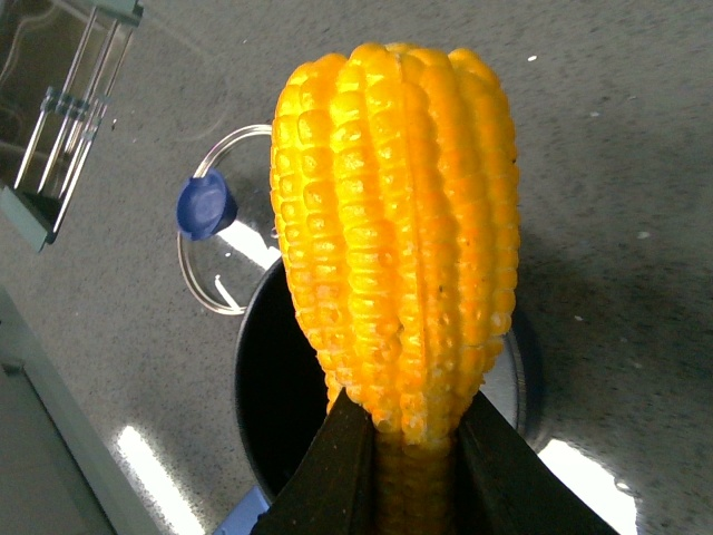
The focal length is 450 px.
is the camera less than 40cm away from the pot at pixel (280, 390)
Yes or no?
yes
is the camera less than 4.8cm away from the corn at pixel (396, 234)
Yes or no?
no
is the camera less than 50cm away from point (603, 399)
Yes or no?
yes
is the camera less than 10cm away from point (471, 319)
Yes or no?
yes
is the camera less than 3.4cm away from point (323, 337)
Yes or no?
no
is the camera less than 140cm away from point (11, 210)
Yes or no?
yes
